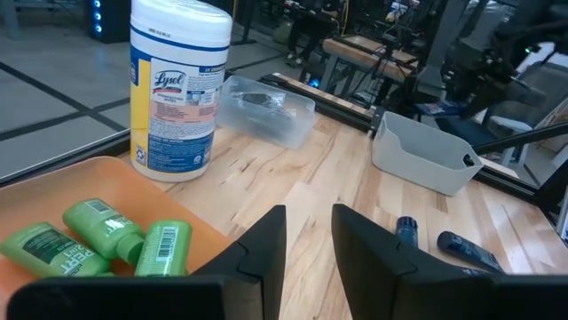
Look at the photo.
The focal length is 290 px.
- Give the depth of the surface at (x=127, y=81) relative to the camera.
- Around 2666 mm.
- Roughly how much farther back than the surface at (x=69, y=173) is the surface at (x=303, y=131)?
- About 262 mm further away.
- Say whether the surface at (x=519, y=28) sits closer to the lens than the surface at (x=56, y=252) does. (yes/no)
- No
- depth from camera for the surface at (x=302, y=172)
- 496 mm or so.
- Could you estimate how far the surface at (x=398, y=204) is from the camera?
- Approximately 499 mm.
